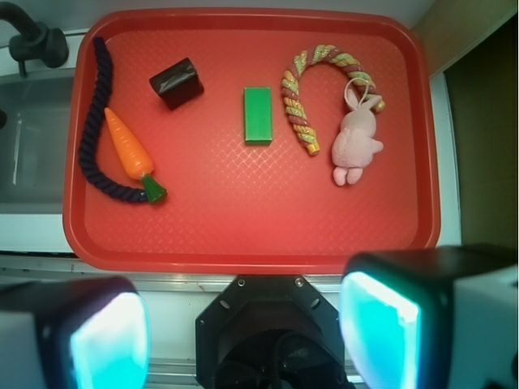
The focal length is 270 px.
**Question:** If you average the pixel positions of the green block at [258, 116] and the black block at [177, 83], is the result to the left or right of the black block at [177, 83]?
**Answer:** right

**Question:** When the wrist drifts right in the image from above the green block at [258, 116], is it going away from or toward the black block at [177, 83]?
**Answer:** away from

